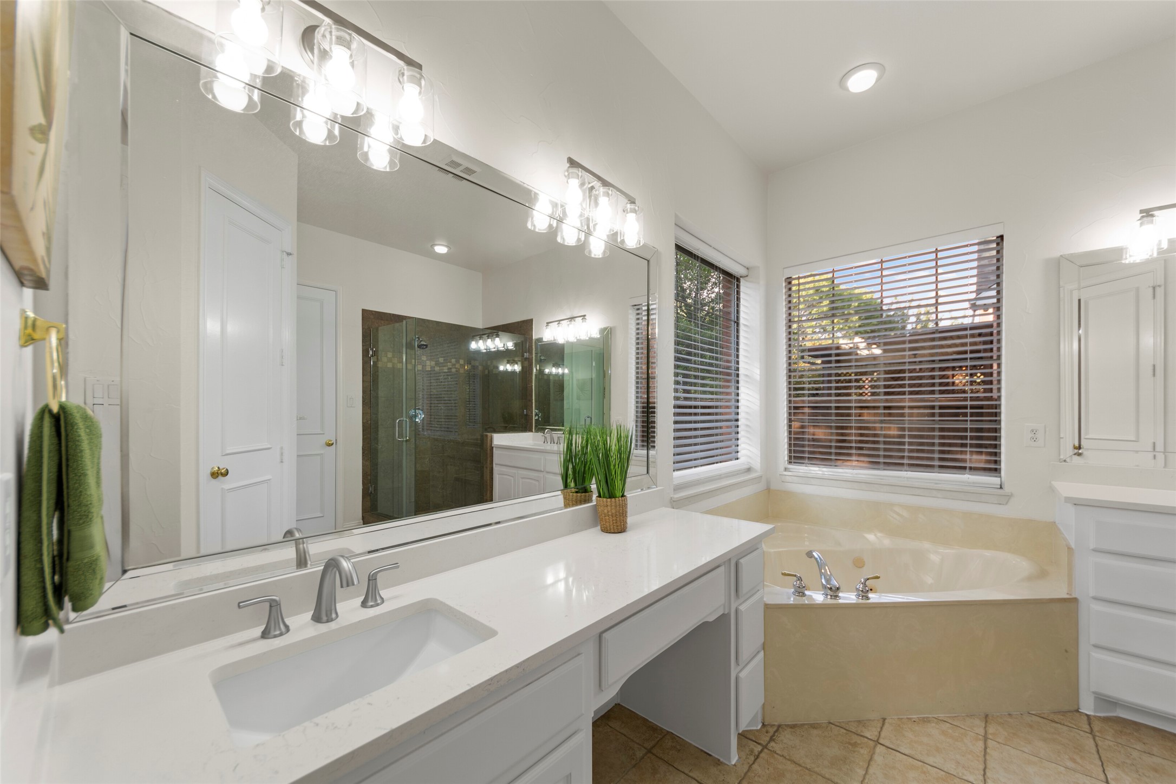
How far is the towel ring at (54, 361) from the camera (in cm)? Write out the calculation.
Opposite edges: (54, 322), (52, 412)
True size ≈ 13.6 cm
Size in pixels = √((54 - 52)² + (412 - 322)²) = 90 px
Focal length ≈ 390 px
Depth = focal length × true size / size in pixels = 390 × 13.6 / 90 = 58.9 cm
